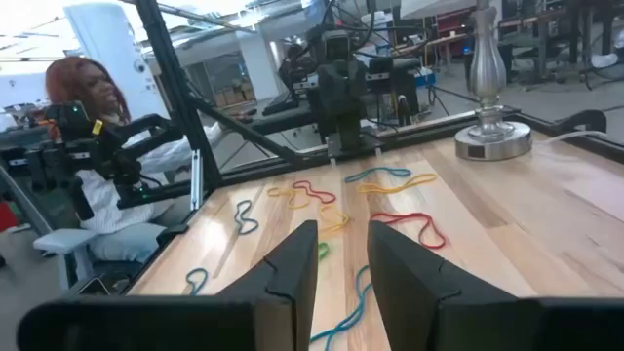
extra depth of point <268, 47> over point <533, 153>:
3.98 meters
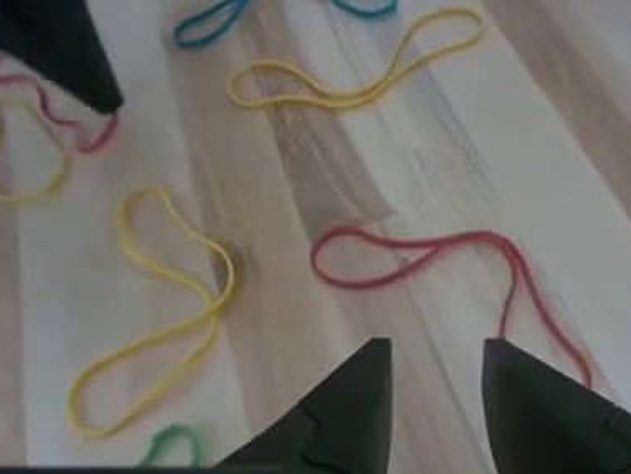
extra depth of point <104, 255> over point <598, 345>:
0.07 meters
